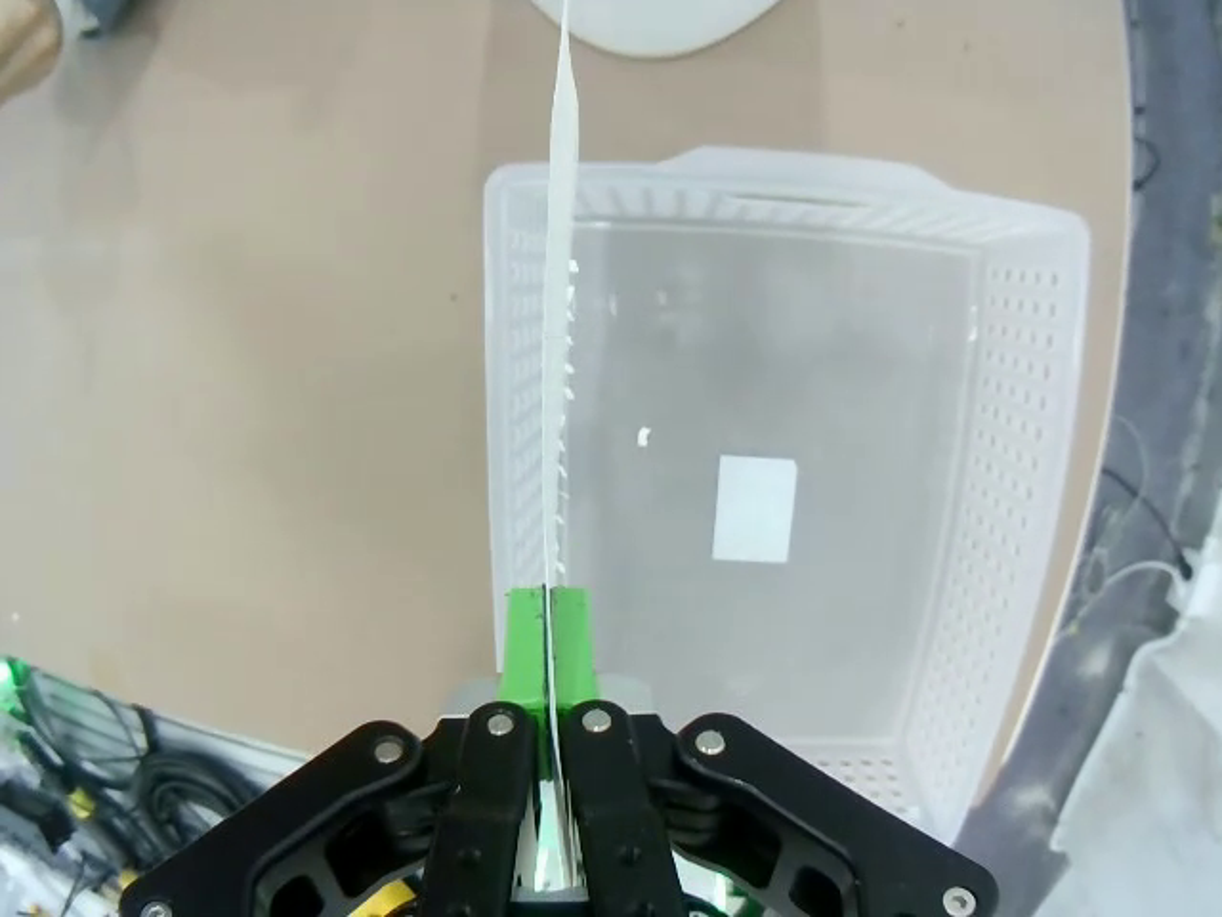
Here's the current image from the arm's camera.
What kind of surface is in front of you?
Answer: A light brown tabletop
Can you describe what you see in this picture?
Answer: A black gripper with green fingertips holds a thin white sheet or strip edge-on above a light brown table, where a white plastic basket with a small white rectangle in it sits, with cables off to the sides.
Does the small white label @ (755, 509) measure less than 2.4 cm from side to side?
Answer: no
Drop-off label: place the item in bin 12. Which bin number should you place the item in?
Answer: Bin 12
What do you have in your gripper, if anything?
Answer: I'm gripping a thin, white, flat item seen edge-on.
